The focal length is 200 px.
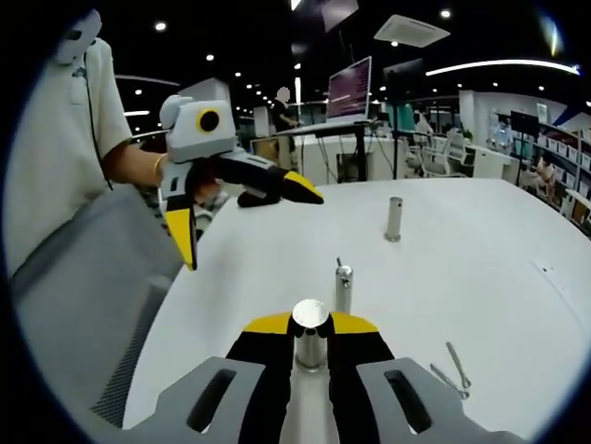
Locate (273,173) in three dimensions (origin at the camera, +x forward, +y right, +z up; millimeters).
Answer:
(188, -21, 48)

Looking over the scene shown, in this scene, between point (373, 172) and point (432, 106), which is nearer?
point (373, 172)

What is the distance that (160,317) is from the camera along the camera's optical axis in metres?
0.182

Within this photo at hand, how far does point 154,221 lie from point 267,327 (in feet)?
0.966

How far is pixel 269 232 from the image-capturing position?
346mm

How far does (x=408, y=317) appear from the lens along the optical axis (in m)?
0.155

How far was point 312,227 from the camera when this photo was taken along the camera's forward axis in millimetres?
343

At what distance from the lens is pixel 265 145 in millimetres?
4735

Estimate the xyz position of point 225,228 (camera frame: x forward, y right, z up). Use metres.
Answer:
(0.381, -0.142, -0.014)

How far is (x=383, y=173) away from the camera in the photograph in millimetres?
1965

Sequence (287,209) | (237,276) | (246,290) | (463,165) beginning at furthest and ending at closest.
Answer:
(463,165), (287,209), (237,276), (246,290)

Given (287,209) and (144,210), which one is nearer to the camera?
(144,210)

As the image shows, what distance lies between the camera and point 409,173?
2.174 metres

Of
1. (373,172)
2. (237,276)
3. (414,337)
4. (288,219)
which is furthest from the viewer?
(373,172)

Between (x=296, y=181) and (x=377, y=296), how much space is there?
0.481 ft

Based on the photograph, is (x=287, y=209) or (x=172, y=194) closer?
(x=172, y=194)

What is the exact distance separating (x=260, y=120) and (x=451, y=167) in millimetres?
4903

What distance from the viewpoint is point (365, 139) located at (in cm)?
194.6

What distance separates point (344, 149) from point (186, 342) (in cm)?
201.4

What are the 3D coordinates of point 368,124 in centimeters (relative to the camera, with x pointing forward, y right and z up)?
(53.1, 22.3, 30.5)

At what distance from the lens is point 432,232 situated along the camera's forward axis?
274 mm

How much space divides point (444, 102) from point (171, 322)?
6.567 metres

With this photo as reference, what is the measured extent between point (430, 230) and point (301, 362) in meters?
0.292
